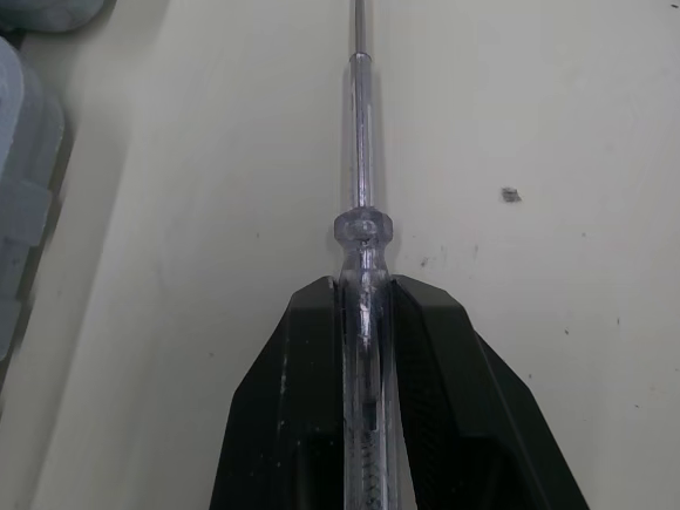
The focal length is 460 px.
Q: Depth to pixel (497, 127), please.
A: Estimated at 108 millimeters.
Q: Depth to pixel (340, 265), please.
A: Estimated at 103 millimeters.
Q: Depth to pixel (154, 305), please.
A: Estimated at 101 millimeters.
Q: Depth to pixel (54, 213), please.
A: Estimated at 105 millimeters.
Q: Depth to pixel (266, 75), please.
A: Estimated at 110 millimeters.
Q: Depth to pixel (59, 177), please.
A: Estimated at 106 millimeters.
